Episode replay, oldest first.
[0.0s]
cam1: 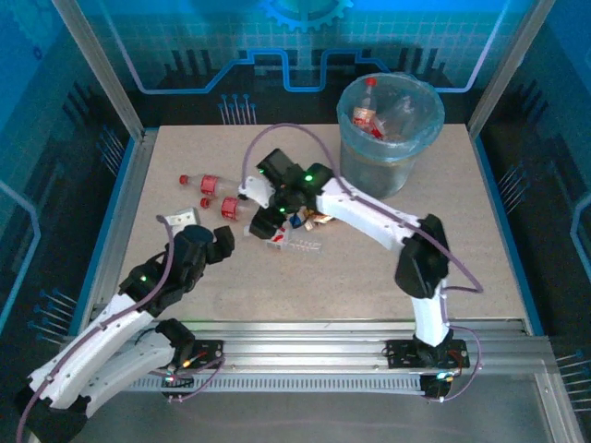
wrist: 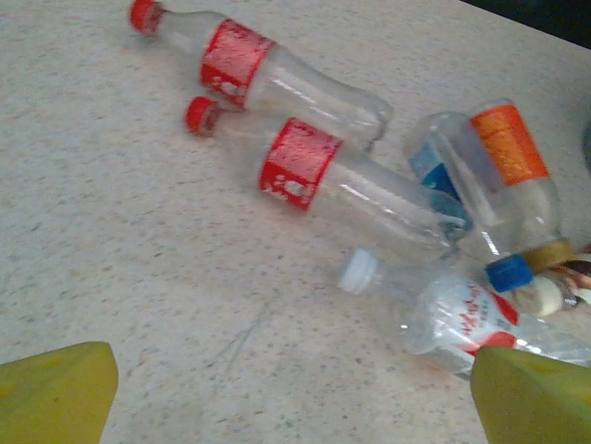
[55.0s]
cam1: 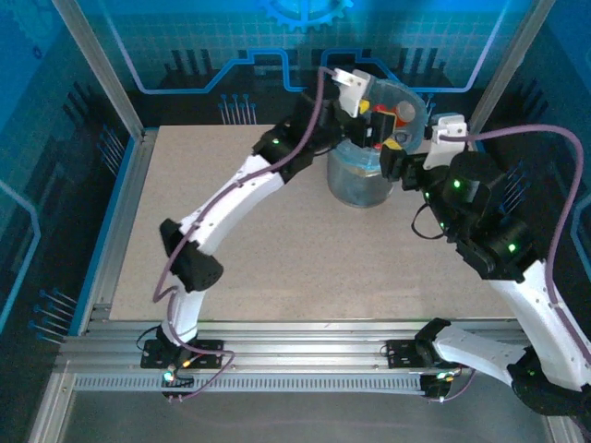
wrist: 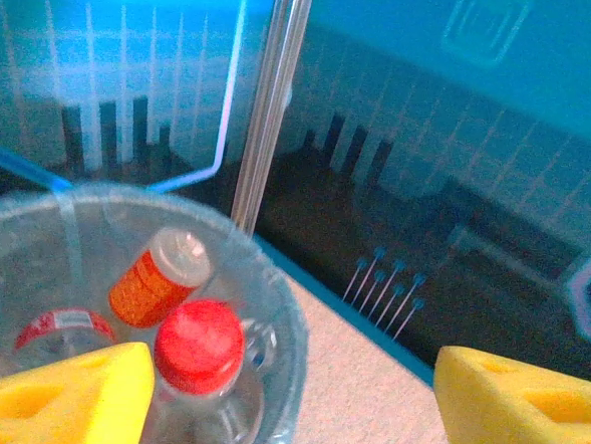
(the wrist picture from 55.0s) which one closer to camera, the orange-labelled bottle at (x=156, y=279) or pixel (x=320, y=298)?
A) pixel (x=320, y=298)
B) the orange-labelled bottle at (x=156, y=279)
B) the orange-labelled bottle at (x=156, y=279)
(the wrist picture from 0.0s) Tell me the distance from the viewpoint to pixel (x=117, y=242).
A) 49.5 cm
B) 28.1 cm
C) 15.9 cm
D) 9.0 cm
B) 28.1 cm
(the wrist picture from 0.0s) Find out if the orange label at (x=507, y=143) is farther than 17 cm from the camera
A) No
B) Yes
B) Yes
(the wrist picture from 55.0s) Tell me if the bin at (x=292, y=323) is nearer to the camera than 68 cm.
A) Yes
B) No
A) Yes
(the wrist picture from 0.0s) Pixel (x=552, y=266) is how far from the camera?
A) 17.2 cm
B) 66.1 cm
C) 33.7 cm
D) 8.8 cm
C) 33.7 cm
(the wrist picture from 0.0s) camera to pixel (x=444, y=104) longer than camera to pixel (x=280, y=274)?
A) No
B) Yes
B) Yes
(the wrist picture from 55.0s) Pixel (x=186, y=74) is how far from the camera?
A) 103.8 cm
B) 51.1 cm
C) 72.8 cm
B) 51.1 cm
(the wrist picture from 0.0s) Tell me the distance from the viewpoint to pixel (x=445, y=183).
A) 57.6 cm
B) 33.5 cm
B) 33.5 cm
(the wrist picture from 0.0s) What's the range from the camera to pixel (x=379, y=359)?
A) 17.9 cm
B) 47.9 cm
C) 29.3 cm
C) 29.3 cm
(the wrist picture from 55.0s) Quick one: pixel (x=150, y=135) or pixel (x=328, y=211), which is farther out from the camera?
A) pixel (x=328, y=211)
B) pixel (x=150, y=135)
A) pixel (x=328, y=211)
